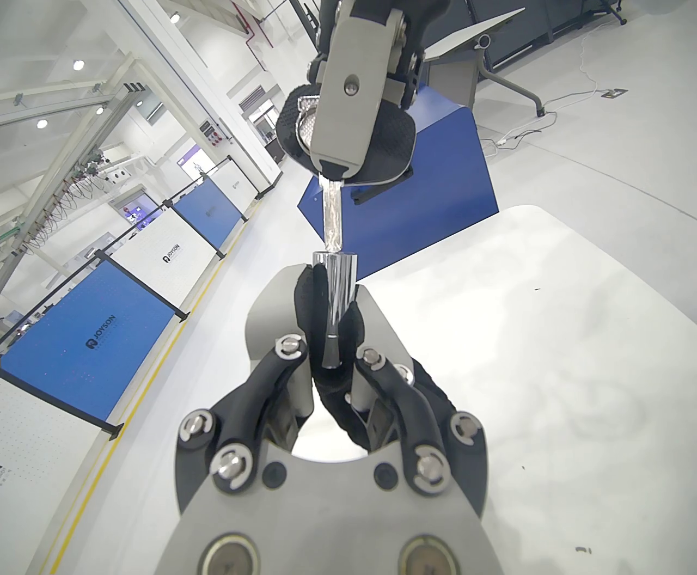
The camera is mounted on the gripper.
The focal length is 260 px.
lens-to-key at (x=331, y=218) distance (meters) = 0.11
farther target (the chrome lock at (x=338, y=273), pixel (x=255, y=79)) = pixel (x=255, y=79)
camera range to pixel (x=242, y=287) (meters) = 2.92
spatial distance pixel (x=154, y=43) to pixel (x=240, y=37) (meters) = 2.14
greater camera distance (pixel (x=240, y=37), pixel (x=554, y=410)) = pixel (x=240, y=37)
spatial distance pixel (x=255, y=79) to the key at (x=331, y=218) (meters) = 7.44
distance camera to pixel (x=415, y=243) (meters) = 0.64
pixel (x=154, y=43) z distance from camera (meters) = 3.75
